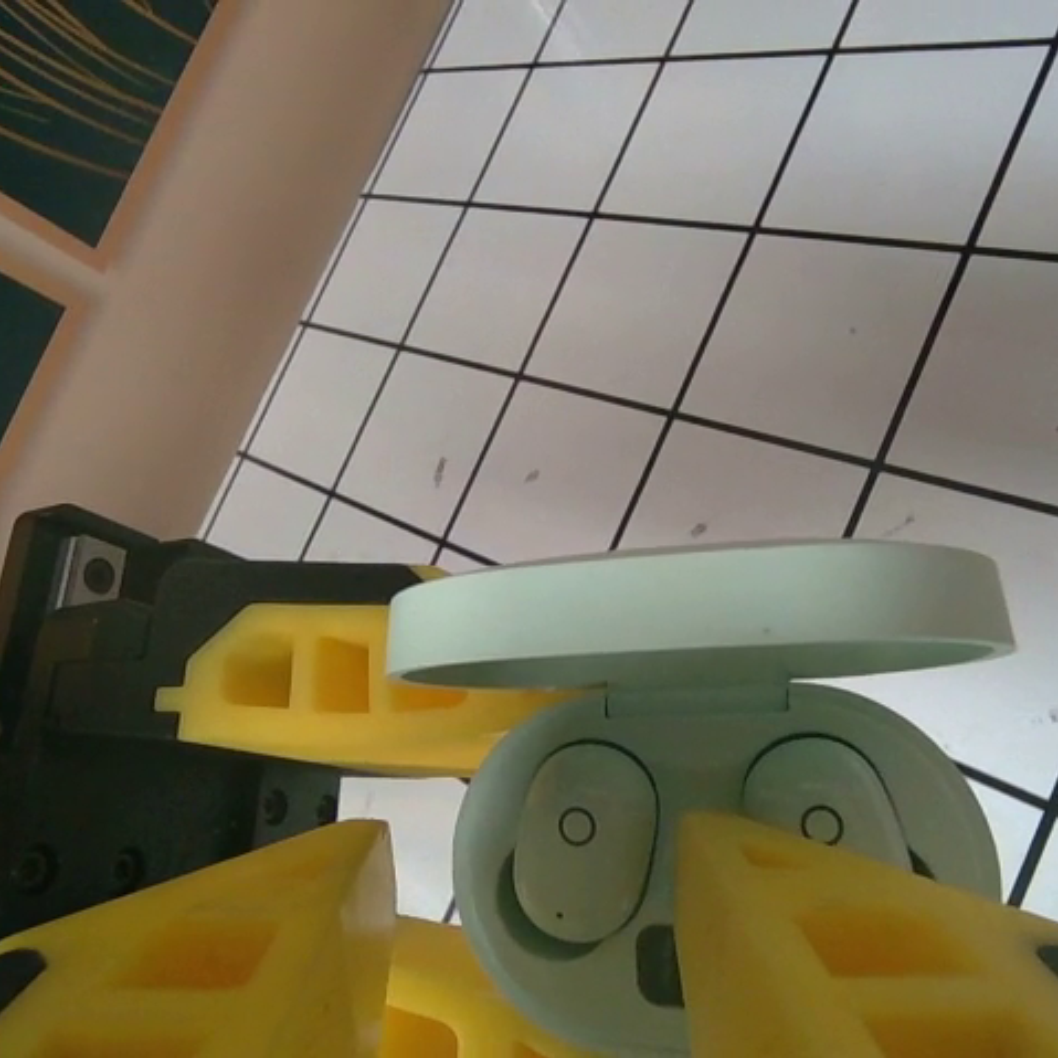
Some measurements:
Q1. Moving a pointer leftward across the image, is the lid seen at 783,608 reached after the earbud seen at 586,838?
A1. No.

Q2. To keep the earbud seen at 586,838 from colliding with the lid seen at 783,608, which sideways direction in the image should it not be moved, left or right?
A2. Right.

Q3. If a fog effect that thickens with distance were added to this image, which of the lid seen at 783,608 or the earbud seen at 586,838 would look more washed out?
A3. The earbud.

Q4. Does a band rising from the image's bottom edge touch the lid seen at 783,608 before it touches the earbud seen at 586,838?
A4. No.

